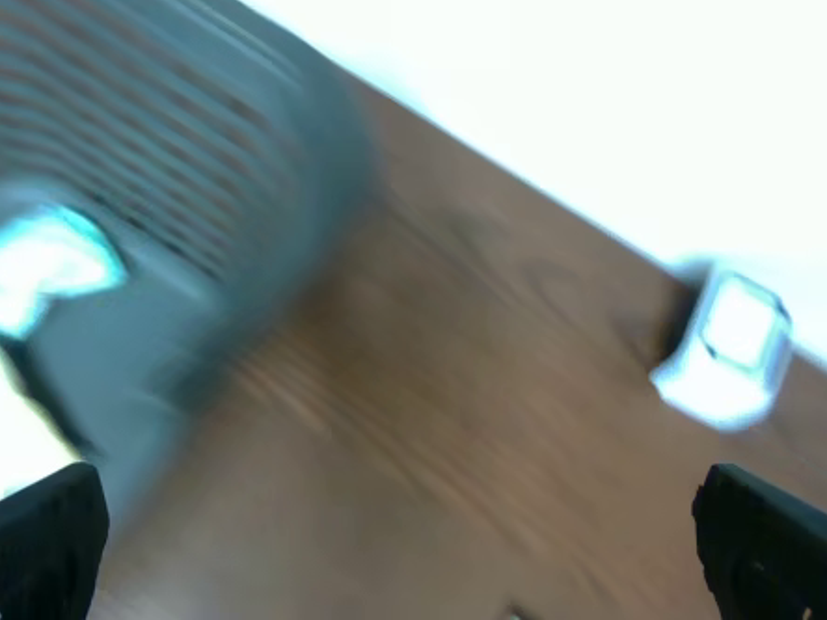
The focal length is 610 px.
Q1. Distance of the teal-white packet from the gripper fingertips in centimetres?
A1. 41.6 cm in a straight line.

